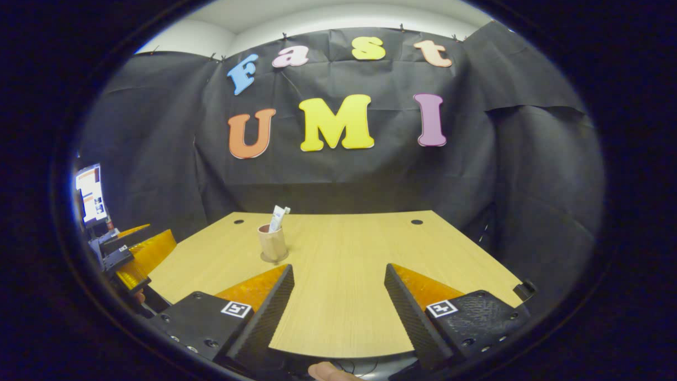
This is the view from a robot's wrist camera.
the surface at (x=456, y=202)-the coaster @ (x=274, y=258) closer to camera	coaster @ (x=274, y=258)
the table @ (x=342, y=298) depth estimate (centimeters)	32.1
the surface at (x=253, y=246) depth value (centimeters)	56.0
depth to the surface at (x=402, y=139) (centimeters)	74.6
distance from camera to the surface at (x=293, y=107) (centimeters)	81.8
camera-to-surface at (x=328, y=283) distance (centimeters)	37.6
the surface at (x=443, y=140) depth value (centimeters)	69.8
